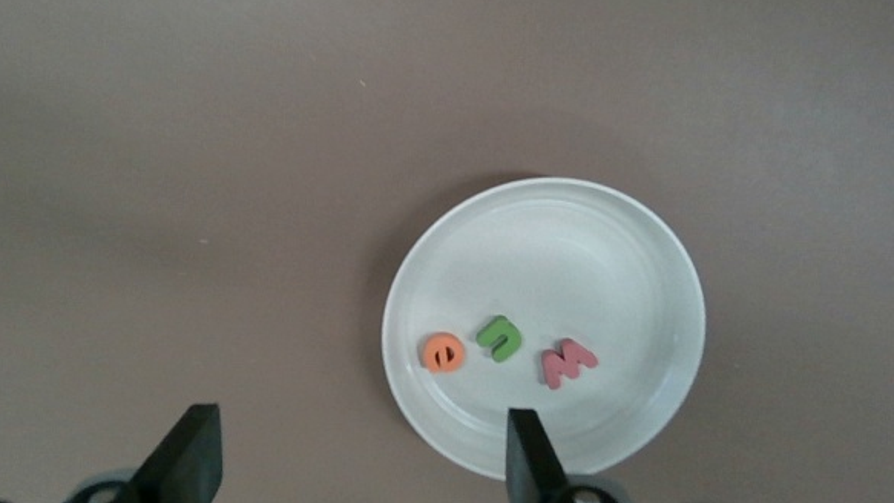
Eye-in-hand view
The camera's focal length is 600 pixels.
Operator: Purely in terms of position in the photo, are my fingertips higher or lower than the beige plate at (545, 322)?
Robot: Lower
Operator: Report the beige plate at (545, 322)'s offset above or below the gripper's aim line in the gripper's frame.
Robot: 3.6 centimeters down
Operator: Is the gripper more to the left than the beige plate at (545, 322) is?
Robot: Yes
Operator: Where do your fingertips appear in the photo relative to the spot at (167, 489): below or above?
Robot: Above
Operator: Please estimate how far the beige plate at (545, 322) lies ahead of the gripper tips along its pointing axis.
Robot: 21.5 centimeters
